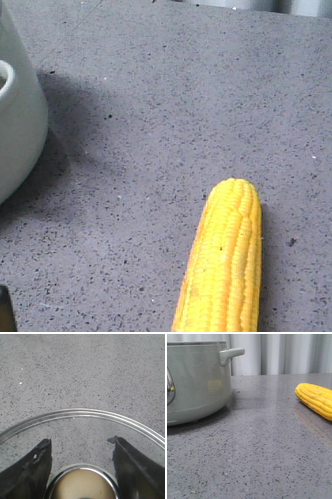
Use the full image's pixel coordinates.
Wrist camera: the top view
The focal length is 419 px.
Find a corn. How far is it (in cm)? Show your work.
Position in the image: (225, 284)
Edges: (182, 286), (260, 297)
Span in pixels = sqrt((260 - 182)^2 + (297 - 286)^2) = 79 px
Actual span: about 4.8 cm
Depth = focal length * actual span / span in pixels = 419 * 4.8 / 79 = 25.5 cm
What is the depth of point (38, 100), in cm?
35.4
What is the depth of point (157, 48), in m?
0.514
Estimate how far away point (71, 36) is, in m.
0.544
